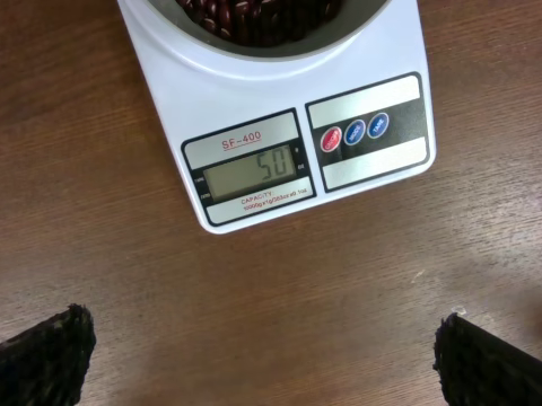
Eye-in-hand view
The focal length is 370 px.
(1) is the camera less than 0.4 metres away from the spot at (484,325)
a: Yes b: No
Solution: a: Yes
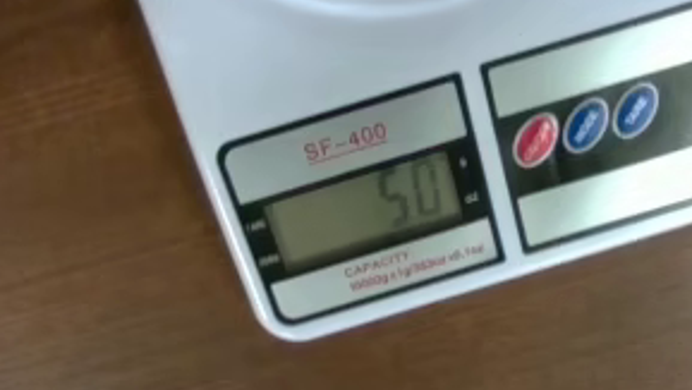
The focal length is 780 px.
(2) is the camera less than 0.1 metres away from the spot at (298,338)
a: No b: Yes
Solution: a: No
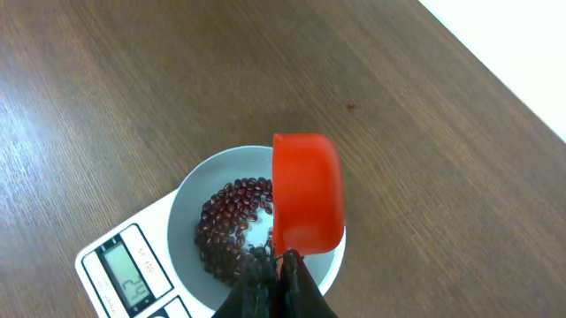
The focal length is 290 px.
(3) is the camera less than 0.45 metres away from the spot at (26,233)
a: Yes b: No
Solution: a: Yes
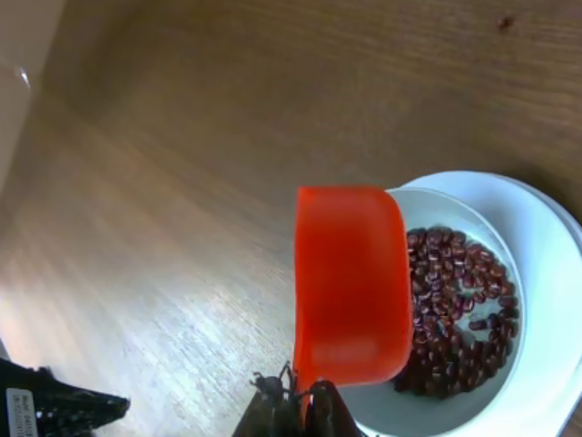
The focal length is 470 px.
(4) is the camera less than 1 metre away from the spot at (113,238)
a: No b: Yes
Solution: b: Yes
